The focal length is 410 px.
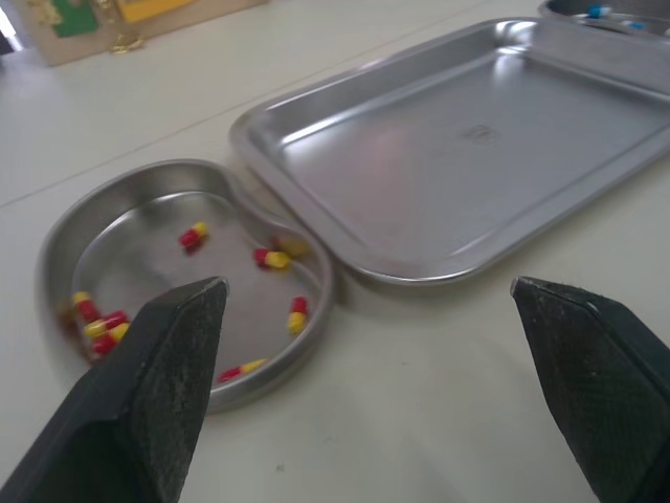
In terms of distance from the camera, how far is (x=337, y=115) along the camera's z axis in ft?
1.030

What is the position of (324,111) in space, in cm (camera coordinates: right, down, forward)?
(-0.9, -10.5, 30.9)

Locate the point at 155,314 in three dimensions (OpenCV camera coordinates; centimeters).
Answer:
(-3.2, 1.1, 7.3)

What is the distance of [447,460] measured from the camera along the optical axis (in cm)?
13.9

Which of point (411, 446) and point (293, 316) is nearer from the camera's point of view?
point (411, 446)

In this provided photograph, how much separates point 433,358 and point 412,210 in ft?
0.297

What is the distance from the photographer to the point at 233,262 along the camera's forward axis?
22.0 cm

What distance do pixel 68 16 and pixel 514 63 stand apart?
1.592 ft

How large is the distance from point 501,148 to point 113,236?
0.803 feet

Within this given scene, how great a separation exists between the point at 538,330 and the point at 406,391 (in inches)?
3.11

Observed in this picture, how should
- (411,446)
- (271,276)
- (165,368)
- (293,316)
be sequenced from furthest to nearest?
(271,276) → (293,316) → (411,446) → (165,368)

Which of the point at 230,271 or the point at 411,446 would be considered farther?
the point at 230,271

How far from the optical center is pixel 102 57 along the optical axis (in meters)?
0.492

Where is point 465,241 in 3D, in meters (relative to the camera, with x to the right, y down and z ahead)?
(0.064, -0.005, 0.205)

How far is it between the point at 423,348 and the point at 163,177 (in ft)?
0.613

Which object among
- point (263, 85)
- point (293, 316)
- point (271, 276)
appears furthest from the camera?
point (263, 85)

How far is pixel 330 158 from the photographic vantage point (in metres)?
0.276

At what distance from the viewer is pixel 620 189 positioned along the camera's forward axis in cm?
22.6

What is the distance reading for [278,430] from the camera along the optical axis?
0.151 m

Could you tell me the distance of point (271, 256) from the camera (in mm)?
211

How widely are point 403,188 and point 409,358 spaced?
112mm

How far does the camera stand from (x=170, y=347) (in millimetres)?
68
